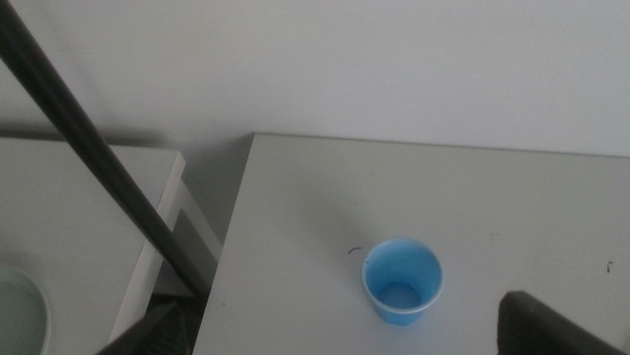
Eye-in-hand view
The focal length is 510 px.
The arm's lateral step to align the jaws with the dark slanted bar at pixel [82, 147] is 16 cm to the left.
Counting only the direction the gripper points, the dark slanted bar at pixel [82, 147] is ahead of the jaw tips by 21 cm.
